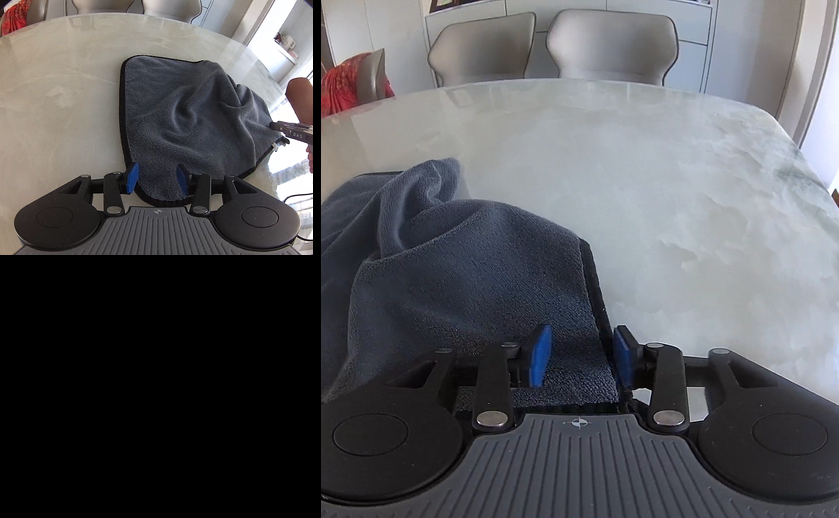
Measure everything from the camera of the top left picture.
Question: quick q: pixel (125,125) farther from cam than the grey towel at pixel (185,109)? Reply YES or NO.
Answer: NO.

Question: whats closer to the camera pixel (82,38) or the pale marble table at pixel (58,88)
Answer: The pale marble table at pixel (58,88).

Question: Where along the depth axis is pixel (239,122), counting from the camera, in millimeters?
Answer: 218 mm.

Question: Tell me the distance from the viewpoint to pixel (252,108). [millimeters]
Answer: 241 mm.

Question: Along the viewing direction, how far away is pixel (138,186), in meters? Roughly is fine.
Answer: 0.15 m.

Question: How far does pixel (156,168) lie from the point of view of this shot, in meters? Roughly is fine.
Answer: 0.17 m.

